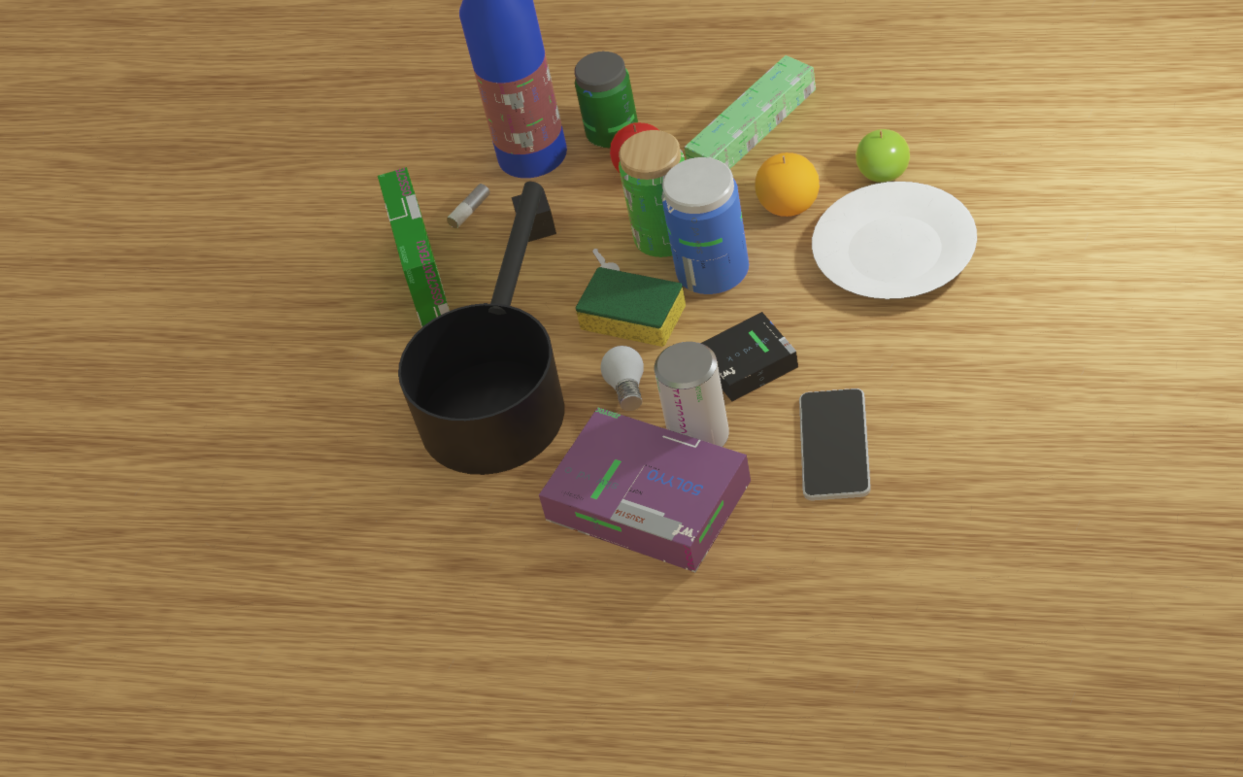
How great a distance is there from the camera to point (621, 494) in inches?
86.85

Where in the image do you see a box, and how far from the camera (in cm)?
(755,113), 257.3 cm

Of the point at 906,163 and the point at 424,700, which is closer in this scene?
the point at 424,700

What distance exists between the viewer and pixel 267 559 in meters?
2.280

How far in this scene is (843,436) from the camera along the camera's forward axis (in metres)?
2.260

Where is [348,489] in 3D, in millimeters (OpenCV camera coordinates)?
(-300, 110, 2328)

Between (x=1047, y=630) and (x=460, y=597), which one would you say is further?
(x=460, y=597)

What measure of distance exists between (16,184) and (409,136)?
522 mm

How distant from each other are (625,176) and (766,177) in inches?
6.79

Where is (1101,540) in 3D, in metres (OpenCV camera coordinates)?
(0.483, 0.153, 2.133)

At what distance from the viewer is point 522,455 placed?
2303 mm

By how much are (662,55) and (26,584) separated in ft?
3.409

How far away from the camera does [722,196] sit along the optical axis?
233.4 centimetres

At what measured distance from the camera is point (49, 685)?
221.4 cm

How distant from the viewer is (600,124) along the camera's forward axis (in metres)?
2.593

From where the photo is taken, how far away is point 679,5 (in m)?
2.791

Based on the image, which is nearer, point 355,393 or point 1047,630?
point 1047,630

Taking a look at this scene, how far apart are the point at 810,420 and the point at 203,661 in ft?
2.264
